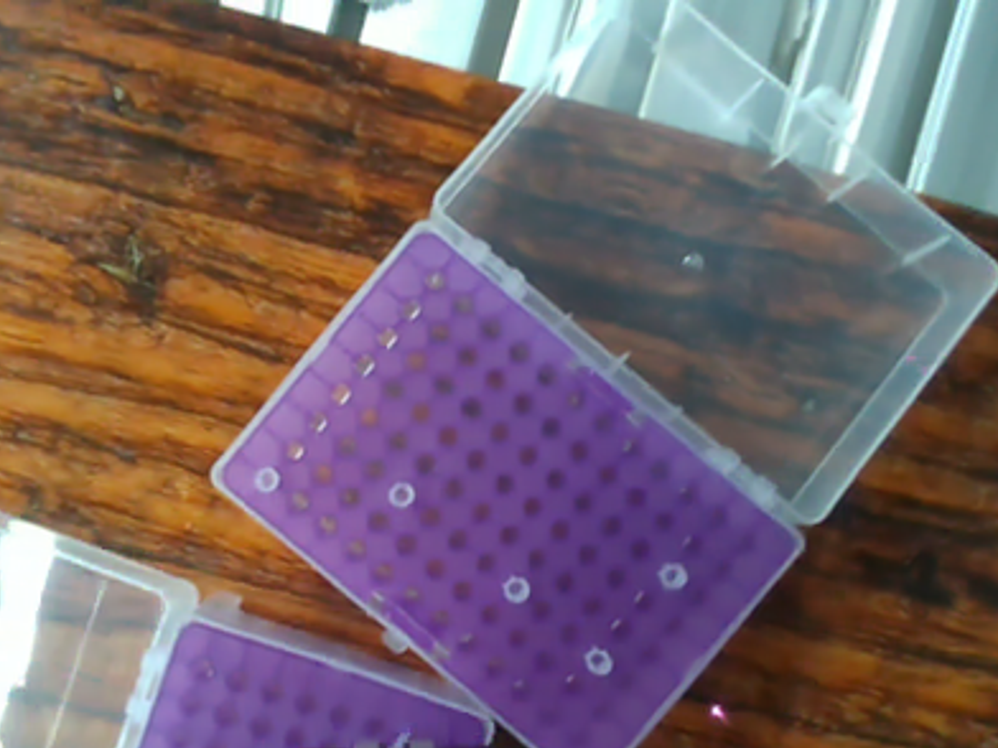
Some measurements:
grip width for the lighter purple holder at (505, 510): 79 millimetres.
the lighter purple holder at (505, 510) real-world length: 121 millimetres.
